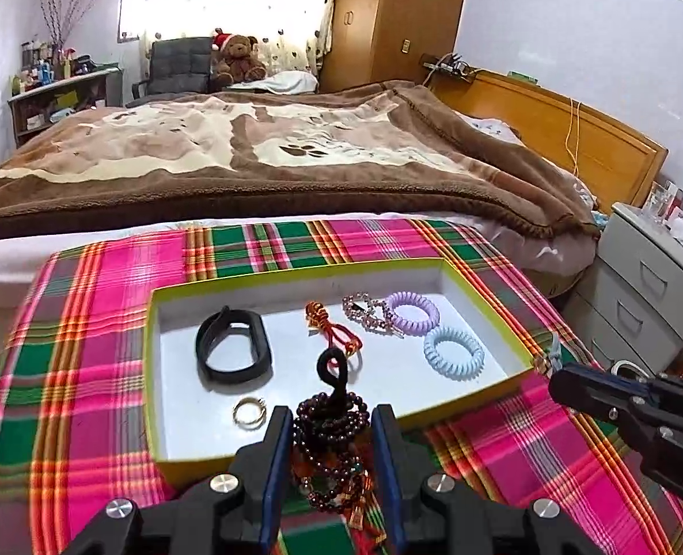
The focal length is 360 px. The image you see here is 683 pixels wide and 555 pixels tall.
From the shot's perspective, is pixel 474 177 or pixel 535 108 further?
pixel 535 108

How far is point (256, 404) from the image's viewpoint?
21.9 centimetres

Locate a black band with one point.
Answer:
(235,345)

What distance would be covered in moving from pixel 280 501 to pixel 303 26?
281.5 cm

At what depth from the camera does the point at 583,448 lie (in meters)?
0.22

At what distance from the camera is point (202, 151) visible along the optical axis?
2.742 ft

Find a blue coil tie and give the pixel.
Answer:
(454, 353)

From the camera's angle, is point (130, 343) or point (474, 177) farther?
point (474, 177)

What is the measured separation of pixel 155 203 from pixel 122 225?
6.1 centimetres

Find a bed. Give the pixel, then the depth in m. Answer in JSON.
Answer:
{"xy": [232, 158], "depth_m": 0.763}

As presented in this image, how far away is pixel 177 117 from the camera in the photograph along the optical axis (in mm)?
1128

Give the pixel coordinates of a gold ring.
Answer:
(250, 410)

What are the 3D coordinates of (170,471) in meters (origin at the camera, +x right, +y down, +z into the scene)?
(-0.092, 0.100, 0.152)

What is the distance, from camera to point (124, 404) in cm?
19.9

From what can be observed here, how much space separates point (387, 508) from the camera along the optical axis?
0.237ft

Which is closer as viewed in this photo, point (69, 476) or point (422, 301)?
point (69, 476)

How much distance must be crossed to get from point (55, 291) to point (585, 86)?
1.80 m

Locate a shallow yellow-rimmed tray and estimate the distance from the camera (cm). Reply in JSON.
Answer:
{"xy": [384, 365], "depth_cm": 26.6}

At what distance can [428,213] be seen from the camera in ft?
2.05

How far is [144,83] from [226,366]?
248.2cm

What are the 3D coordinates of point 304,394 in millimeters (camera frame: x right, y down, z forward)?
(-25, 80, 232)

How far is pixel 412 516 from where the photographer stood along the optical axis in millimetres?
65

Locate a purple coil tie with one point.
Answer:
[413, 312]
